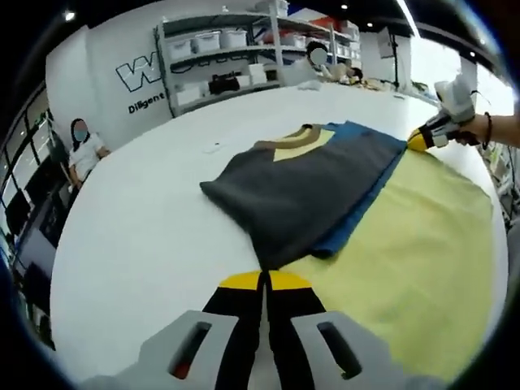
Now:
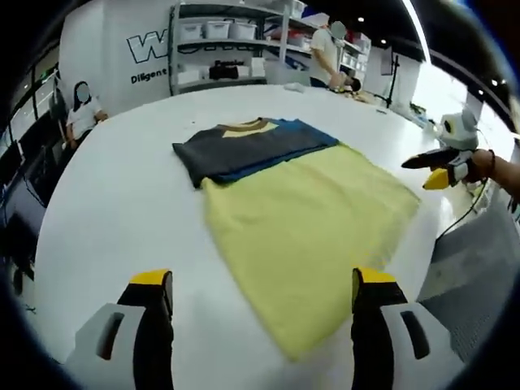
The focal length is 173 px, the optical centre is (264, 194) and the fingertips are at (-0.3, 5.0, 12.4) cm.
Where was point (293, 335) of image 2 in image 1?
out of view
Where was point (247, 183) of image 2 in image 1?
[361, 240]
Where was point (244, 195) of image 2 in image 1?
[368, 267]
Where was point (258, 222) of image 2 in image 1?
[402, 311]
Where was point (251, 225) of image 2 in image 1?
[400, 321]
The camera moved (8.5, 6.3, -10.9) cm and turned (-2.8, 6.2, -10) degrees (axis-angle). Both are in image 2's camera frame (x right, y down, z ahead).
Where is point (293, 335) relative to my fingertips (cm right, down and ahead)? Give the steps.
Match in image 1: out of view, so can't triangulate
Depth by eye ≈ 10.7 cm
Right of the camera ≈ 2.4 cm
Down from the camera ≈ 11.7 cm
Offset = (right, down, depth) - fingertips = (2.4, 11.7, 10.7) - (-0.3, 5.0, 12.4) = (2.7, 6.7, -1.7) cm
Between the fingers? no
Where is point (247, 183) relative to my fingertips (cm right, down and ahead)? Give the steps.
Match in image 1: (361, 240)
Lens distortion: too large to triangulate
Depth by eye ≈ 24.2 cm
Right of the camera = (x - centre x) * depth / focal length = (247 - 264) * 24.2 / 173 = -2.4 cm
Down from the camera = (y - centre y) * depth / focal length = (183 - 194) * 24.2 / 173 = -1.5 cm
Offset = (right, down, depth) - fingertips = (-2.4, -1.5, 24.2) - (-0.3, 5.0, 12.4) = (-2.1, -6.5, 11.8) cm
Between the fingers? no
